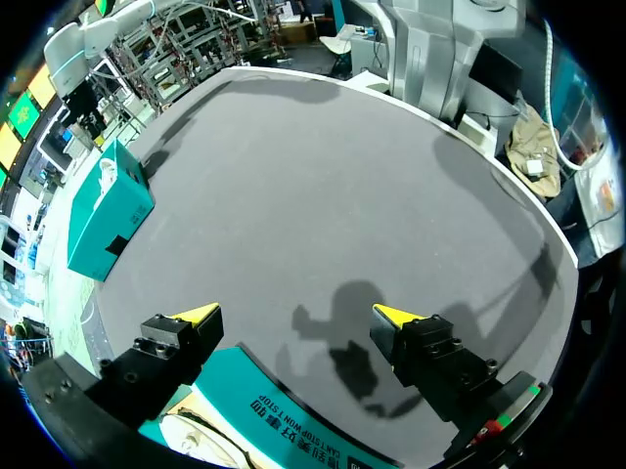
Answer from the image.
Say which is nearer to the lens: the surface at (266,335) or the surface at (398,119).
the surface at (266,335)
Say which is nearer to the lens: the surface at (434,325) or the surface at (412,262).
the surface at (434,325)
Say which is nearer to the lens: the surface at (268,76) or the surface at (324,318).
the surface at (324,318)
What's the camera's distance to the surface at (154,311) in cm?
31.3 cm
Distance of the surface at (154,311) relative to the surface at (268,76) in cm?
81.1 cm
